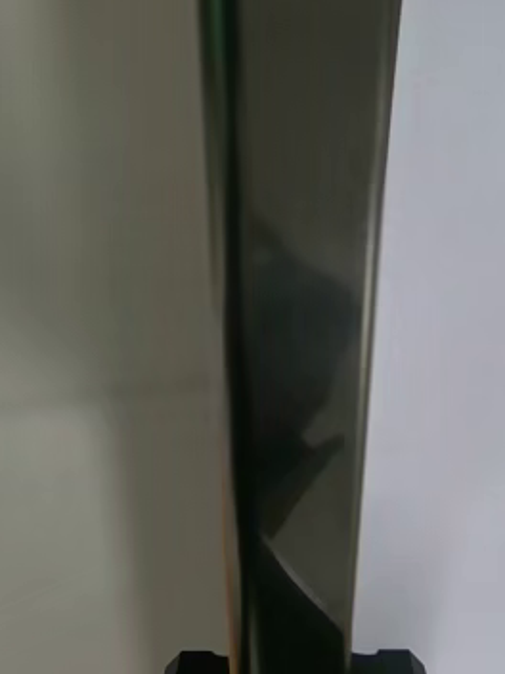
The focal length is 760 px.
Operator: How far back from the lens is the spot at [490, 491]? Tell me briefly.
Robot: Depth: 0.148 m.
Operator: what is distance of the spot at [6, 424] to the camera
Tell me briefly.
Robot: Roughly 0.115 m from the viewpoint.
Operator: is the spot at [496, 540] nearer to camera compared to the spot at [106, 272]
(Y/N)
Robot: N
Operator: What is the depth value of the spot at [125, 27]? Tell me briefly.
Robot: The camera is 0.087 m from the spot at [125, 27].
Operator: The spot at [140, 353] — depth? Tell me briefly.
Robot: Close to 0.112 m.
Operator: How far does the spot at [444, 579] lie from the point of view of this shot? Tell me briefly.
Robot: I'd estimate 0.161 m.
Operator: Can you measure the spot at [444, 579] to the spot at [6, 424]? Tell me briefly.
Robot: The distance is about 0.098 m.
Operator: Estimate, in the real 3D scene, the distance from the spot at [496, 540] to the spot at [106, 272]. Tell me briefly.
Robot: It's about 0.103 m.
